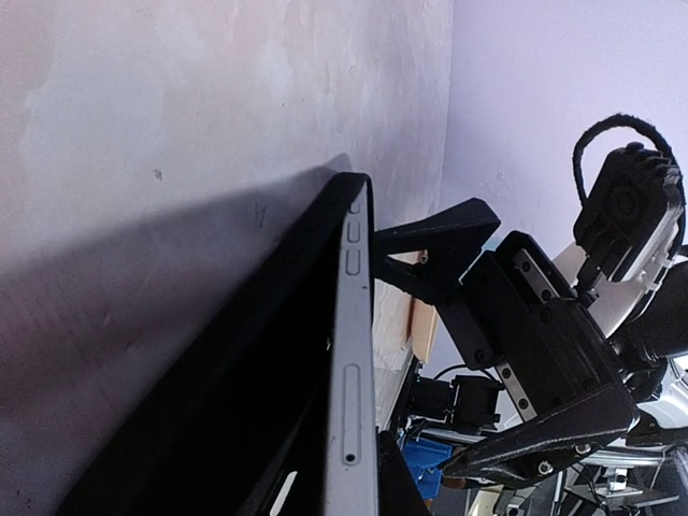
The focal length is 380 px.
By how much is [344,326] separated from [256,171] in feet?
0.137

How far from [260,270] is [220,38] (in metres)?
0.055

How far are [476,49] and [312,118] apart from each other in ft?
2.072

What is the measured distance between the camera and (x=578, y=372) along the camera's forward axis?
14.6 cm

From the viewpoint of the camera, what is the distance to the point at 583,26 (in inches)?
19.90

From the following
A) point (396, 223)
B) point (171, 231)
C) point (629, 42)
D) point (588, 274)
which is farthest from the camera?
point (629, 42)

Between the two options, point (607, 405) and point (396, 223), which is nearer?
point (607, 405)

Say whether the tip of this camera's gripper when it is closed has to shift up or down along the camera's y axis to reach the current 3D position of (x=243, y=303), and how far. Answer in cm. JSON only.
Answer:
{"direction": "up", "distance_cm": 4.1}

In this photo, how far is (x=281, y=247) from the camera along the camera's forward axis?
100mm

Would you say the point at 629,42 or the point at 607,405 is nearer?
the point at 607,405

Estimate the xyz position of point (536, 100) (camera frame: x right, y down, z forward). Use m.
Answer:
(0.339, -0.280, 0.574)

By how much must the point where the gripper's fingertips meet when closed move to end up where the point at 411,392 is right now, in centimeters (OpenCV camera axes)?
(9.6, 14.6, 43.6)

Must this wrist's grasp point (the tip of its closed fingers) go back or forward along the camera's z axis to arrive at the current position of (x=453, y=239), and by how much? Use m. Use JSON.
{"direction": "forward", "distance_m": 0.091}

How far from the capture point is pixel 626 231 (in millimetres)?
124

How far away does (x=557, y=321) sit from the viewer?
16.1 centimetres

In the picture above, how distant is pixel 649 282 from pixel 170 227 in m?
0.193

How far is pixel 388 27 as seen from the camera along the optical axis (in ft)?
0.564

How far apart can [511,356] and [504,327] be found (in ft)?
0.054

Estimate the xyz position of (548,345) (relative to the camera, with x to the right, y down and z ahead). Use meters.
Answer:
(0.099, 0.042, 0.164)

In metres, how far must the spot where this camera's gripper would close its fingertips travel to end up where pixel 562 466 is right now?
0.109

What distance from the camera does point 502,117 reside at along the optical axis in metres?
0.603

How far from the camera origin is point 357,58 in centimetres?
13.8

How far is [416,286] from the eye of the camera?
0.202 m

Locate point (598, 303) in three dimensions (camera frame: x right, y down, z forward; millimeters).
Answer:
(125, 22, 159)

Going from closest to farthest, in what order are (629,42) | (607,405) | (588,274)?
(607,405) < (588,274) < (629,42)

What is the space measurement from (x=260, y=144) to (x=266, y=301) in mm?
37

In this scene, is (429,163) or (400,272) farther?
(429,163)
